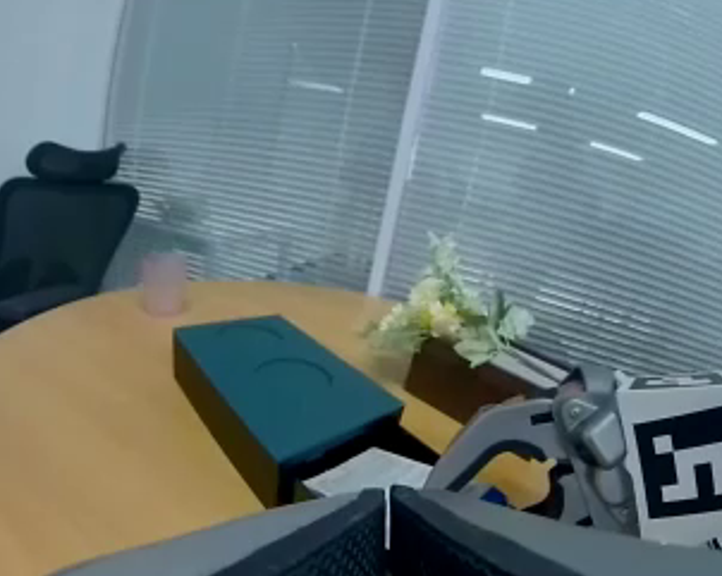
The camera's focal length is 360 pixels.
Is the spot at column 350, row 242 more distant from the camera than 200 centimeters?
no
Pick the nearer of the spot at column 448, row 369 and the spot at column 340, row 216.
the spot at column 448, row 369
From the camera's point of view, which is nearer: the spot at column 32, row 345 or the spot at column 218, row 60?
the spot at column 32, row 345
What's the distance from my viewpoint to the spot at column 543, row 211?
approximately 75.7 centimeters
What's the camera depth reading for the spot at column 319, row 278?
approximately 97.3 centimeters
